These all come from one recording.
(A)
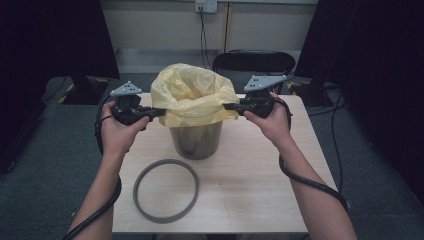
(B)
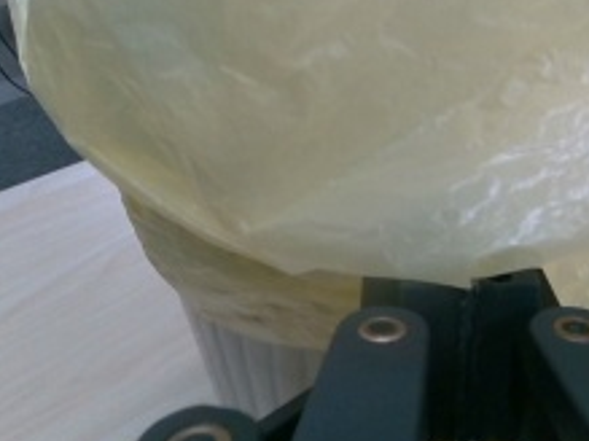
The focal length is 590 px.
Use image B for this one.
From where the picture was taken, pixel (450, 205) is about 9cm away.
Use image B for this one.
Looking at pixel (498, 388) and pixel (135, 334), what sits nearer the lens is pixel (498, 388).
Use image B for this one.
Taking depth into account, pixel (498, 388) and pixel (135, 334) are 34cm apart.
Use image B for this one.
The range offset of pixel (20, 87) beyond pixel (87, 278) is 117cm.
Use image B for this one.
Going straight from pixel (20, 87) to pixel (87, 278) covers 134cm.
